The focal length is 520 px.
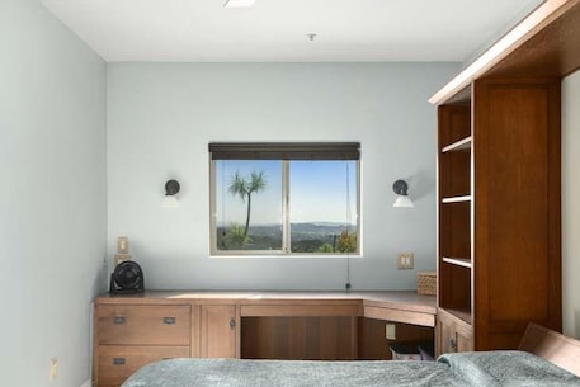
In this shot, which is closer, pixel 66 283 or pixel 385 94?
pixel 66 283

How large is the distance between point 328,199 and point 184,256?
4.00 ft

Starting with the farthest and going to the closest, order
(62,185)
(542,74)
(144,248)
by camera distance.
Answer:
(144,248), (62,185), (542,74)

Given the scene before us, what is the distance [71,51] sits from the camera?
3.48 m

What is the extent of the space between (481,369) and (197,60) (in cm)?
309

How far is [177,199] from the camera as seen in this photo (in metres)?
4.09

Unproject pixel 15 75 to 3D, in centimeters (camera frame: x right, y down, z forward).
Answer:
(-143, -61, 278)

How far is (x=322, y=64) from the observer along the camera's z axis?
4129 mm

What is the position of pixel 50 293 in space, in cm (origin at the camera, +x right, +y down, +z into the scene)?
(-142, 60, 309)

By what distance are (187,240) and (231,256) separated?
0.37 metres

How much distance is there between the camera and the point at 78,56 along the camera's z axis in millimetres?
3589

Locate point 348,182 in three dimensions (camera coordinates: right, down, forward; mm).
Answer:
(467, -88, 4205)

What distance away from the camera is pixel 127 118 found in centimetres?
413

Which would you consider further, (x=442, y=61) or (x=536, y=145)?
(x=442, y=61)

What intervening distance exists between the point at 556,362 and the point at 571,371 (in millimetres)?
129

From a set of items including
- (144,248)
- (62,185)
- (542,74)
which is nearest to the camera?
(542,74)

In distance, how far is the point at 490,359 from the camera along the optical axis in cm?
199

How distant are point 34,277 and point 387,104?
275cm

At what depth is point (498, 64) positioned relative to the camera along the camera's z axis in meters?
2.40

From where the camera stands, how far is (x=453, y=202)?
3045mm

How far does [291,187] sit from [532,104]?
2018 millimetres

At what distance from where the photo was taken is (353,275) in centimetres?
406

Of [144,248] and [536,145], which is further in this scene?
[144,248]
